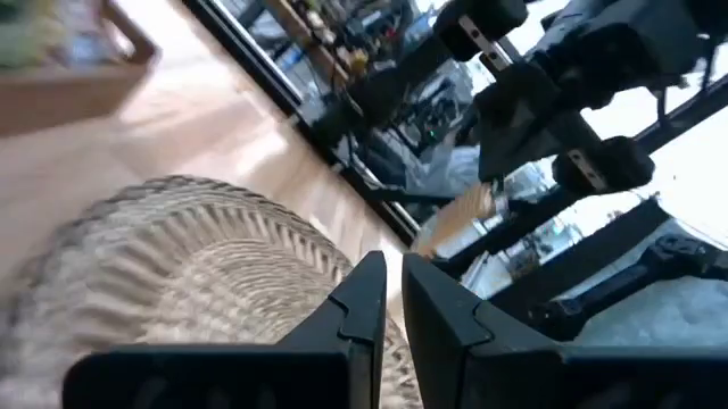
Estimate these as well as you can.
Centering the tool tip on the tray at (x=195, y=267) calls for a sideways translation of 12.6 centimeters to the left.
Only counting the approach direction, the tray at (x=195, y=267) is forward of the fingertip plane by 12.0 centimeters.
